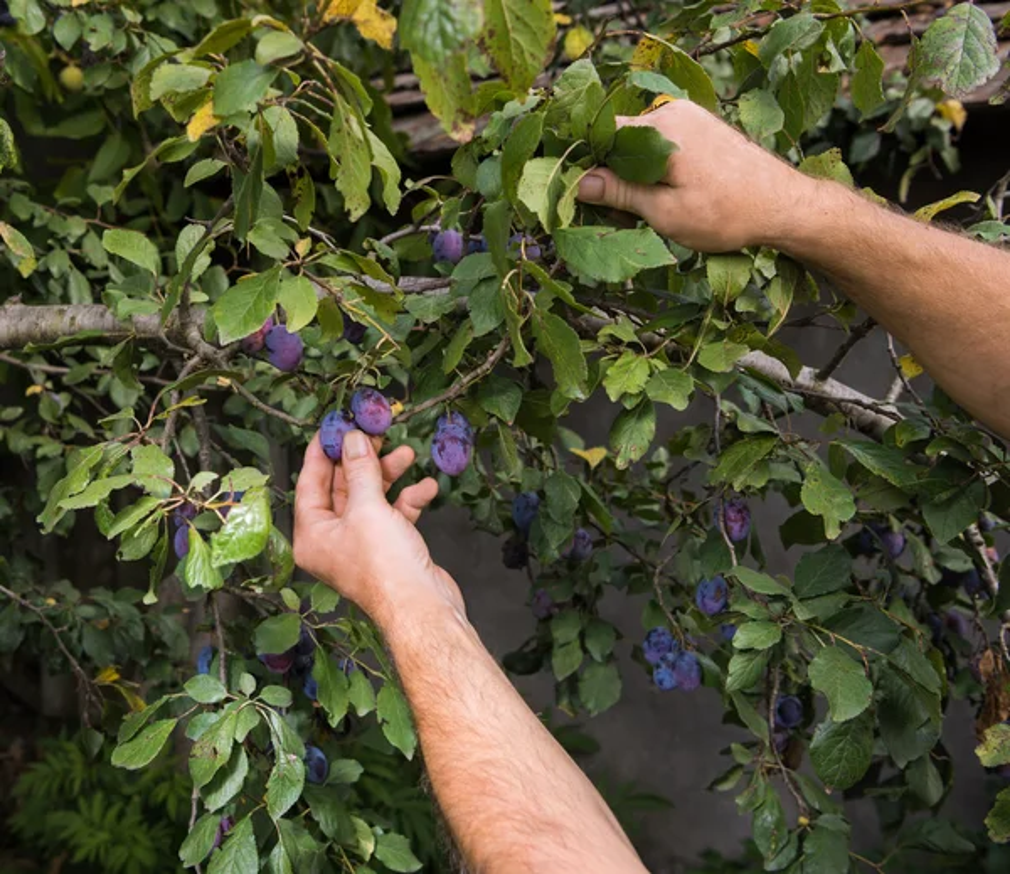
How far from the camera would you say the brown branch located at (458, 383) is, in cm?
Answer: 113.9
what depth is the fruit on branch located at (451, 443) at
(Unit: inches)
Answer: 46.7
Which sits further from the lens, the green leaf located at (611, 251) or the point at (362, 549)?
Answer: point at (362, 549)
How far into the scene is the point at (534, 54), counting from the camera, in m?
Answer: 0.774
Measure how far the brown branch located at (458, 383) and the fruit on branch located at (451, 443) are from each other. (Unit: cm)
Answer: 6.6
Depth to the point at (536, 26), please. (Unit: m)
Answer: 0.769
